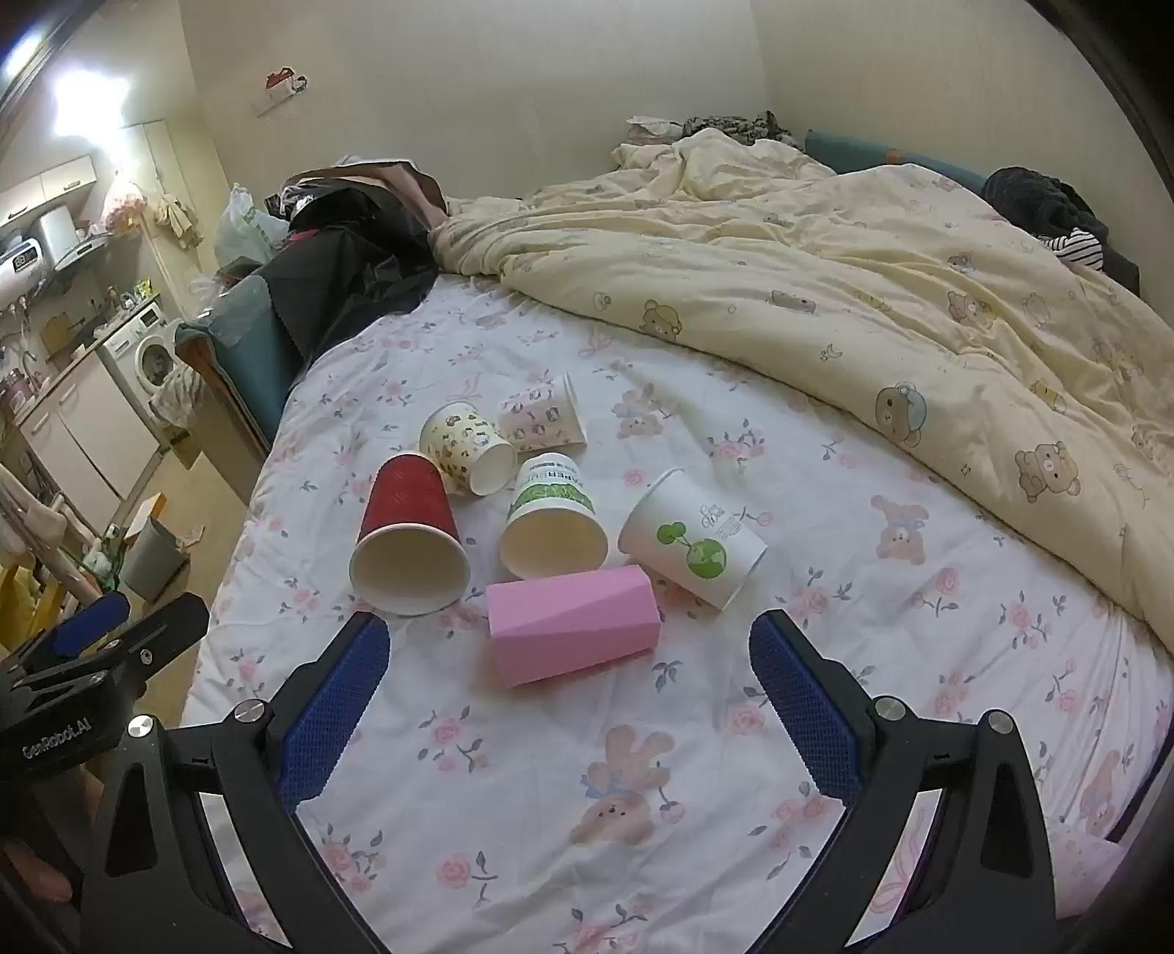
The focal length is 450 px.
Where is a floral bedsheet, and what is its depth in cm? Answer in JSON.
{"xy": [558, 749], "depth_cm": 23.6}
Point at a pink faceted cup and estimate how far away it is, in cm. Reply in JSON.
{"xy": [573, 624], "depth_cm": 25.3}
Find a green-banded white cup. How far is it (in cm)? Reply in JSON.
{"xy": [555, 522], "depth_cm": 28.8}
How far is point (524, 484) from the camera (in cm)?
31.8
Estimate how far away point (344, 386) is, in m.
0.580
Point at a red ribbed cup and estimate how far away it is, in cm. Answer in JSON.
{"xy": [408, 536], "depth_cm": 28.7}
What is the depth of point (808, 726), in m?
0.072
